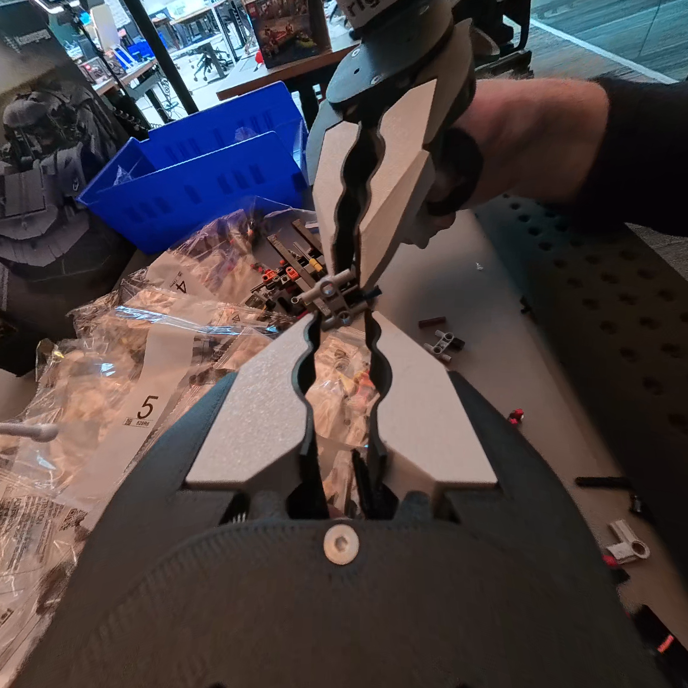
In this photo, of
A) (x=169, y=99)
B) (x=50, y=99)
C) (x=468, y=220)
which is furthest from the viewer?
(x=169, y=99)

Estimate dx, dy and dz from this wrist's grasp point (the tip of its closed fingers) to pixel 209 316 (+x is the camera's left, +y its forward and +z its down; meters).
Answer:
(0.131, 0.128, -0.011)

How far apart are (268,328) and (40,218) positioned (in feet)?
1.105

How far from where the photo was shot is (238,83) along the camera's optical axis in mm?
1265

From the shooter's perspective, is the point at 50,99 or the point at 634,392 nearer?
the point at 634,392

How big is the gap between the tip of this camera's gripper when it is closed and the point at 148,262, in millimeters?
438

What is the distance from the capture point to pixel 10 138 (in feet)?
1.096

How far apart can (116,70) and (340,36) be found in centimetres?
219.5

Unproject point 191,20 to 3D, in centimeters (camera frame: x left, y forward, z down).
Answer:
(214.1, 406.2, -454.6)

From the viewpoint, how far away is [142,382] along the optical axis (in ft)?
0.832

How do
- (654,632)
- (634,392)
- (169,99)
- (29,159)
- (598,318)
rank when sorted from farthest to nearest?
(169,99) → (29,159) → (598,318) → (634,392) → (654,632)

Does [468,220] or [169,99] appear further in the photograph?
[169,99]

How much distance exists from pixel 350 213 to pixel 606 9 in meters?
4.121

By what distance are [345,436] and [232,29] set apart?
6259mm

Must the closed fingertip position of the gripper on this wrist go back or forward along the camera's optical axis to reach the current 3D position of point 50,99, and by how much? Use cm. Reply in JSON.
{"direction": "forward", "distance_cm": 23.1}

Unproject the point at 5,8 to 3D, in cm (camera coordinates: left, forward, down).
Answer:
(41.0, 35.0, -40.7)

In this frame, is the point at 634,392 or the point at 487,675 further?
the point at 634,392

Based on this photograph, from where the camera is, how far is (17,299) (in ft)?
1.051

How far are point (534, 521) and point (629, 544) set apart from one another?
5.91 inches

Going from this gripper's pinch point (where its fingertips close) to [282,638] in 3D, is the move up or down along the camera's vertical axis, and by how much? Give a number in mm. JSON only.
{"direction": "down", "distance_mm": 56}

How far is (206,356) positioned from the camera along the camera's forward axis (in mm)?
261

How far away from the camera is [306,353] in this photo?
0.101 metres

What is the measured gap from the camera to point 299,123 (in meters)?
0.491

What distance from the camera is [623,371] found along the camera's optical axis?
0.172m

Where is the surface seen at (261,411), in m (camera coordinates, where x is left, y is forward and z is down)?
(0.023, 0.079, 0.019)

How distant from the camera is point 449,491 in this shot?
2.42 inches

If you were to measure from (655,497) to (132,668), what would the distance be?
0.706 feet
